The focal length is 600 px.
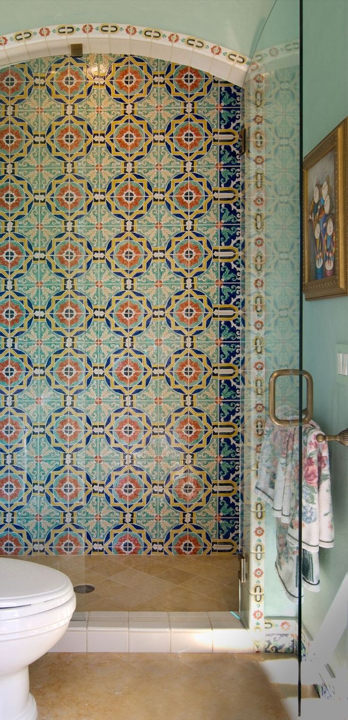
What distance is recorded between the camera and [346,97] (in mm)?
1639

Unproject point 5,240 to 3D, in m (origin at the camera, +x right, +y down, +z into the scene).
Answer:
(-0.64, -0.46, 2.28)

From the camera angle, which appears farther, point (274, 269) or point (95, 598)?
point (95, 598)

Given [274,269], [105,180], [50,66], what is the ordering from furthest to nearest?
1. [105,180]
2. [50,66]
3. [274,269]

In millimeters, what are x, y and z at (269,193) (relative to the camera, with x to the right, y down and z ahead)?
(326, -569, 2045)

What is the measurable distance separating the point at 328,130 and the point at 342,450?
94cm

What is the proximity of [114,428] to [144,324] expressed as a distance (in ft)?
1.92

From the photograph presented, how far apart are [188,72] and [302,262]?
1.79 m

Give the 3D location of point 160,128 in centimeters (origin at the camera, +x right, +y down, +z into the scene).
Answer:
(-7, -123, 319)

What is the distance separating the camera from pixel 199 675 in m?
2.16

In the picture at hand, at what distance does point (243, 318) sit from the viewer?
2.79 m

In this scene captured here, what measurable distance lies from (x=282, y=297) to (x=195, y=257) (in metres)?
1.42

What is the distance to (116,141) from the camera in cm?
312

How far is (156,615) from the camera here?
7.95 feet

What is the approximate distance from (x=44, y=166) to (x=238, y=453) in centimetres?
178

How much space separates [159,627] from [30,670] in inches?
19.6

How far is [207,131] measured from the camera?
3.20 meters

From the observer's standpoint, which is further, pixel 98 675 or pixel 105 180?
pixel 105 180

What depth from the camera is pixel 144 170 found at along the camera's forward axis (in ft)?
10.5

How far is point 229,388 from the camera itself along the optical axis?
10.7 ft

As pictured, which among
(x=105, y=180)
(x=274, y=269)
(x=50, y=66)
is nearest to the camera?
(x=274, y=269)

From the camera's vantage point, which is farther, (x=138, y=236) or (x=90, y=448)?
(x=138, y=236)

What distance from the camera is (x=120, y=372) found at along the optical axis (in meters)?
3.20
